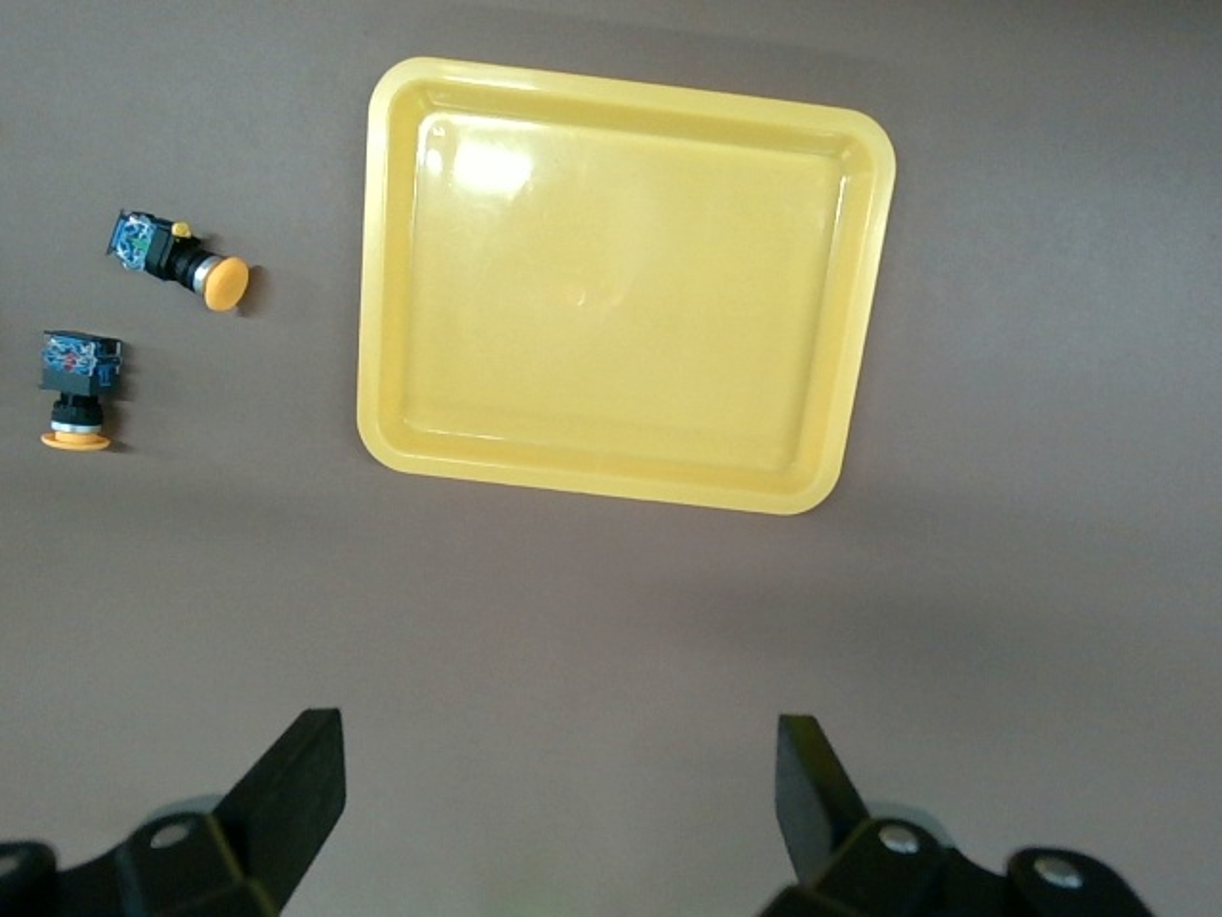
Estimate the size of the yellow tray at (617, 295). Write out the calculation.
Physical span ≈ 33.4 cm
Edge pixels: (365, 259), (868, 315)
Span in the image = √((868 - 365)² + (315 - 259)²) = 506 px
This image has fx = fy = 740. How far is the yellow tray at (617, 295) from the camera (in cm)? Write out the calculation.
Depth = focal length × physical span / span in the image = 740 × 33.4 / 506 = 48.8 cm
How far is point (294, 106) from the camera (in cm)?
48.6
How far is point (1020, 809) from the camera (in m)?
0.596
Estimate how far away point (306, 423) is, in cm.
53.3
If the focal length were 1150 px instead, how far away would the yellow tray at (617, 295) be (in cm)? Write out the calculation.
Depth = focal length × physical span / span in the image = 1150 × 33.4 / 506 = 75.9 cm
